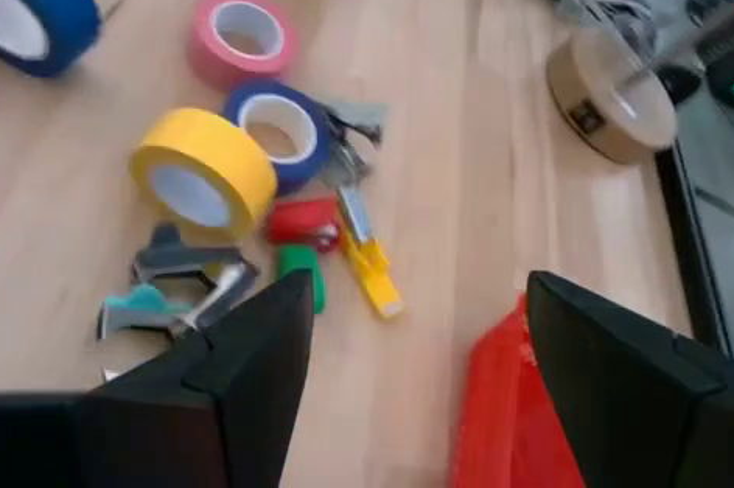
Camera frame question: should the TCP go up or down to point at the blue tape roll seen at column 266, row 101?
Direction: up.

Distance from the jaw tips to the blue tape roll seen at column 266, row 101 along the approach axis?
That'd be 18.6 cm.

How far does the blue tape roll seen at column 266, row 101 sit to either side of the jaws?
7.1 cm to the left or so.

